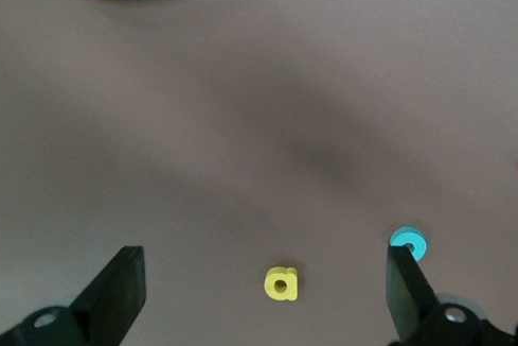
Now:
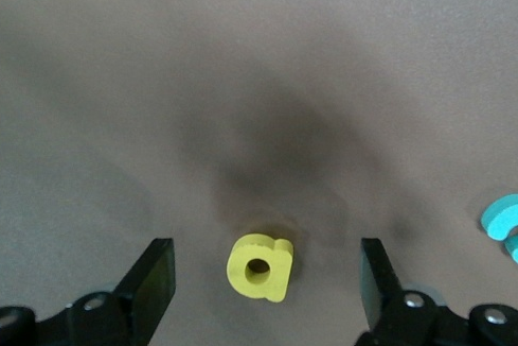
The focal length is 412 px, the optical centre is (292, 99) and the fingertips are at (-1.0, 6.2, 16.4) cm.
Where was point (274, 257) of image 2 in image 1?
[287, 277]
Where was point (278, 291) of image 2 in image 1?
[292, 294]
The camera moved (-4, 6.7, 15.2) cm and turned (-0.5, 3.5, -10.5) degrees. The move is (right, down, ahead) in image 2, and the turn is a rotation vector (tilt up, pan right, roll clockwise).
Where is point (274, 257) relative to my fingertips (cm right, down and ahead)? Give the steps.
Same point in image 1: (287, 277)
Lens distortion: small
Corrected for the turn = (287, 277) rotated by (0.5, -3.5, 10.5) degrees = (230, 267)
Parallax in x = 230 - 274 = -44 px
Pixels from centre = 230 - 292 = -62 px
Depth = (focal length × move right - pixels from centre × move ahead) / parallax = (412 × (-4) - (-62) × 15.2) / (-44) = (-1648 - (-942.4)) / (-44) = -705.6 / (-44) = 16.0 cm
Right of the camera = (x - centre x) × depth / focal length = (274 - 292) × 16.0 / 412 = -0.7 cm
Down from the camera = (y - centre y) × depth / focal length = (257 - 99) × 16.0 / 412 = 6.1 cm
Offset = (right, down, depth) - fingertips = (-0.7, 6.1, 16.0) - (-1.0, 6.2, 16.4) = (0.3, -0.1, -0.4) cm
Between the fingers? yes
